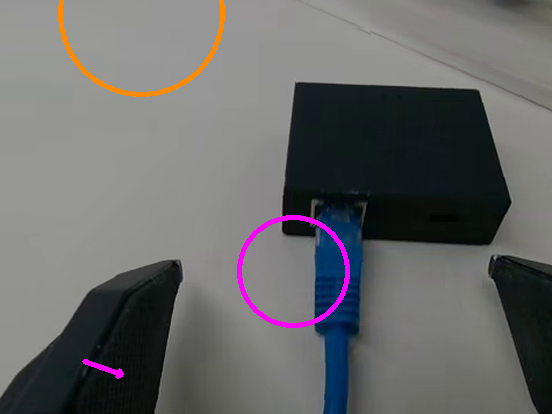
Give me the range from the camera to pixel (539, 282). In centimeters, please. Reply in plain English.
Looks like 8.0 cm.
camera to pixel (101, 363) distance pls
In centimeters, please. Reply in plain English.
The depth is 6.2 cm.
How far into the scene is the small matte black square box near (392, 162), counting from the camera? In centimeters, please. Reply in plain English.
Looks like 11.6 cm.
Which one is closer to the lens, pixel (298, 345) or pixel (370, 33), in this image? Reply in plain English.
Pixel (298, 345) is closer.
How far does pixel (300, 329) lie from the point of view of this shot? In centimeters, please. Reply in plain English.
Approximately 10.5 cm.
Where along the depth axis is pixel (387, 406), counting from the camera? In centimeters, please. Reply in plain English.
Approximately 9.1 cm.
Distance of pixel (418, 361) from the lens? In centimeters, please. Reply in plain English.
It's 9.7 cm away.
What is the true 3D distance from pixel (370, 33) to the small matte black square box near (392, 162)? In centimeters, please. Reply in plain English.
About 11.3 cm, straight-line.
